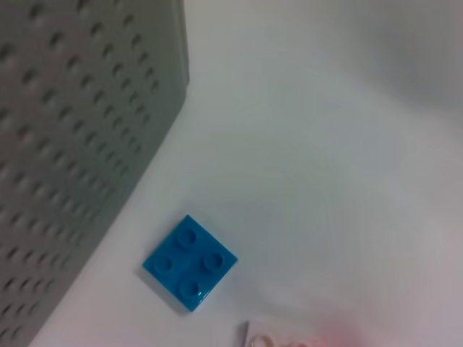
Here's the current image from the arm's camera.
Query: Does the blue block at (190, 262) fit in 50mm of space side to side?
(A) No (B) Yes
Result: (B) Yes
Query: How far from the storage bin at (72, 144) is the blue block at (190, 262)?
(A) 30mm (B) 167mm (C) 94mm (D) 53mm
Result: (C) 94mm
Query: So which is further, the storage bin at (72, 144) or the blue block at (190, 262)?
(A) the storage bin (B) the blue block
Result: (B) the blue block
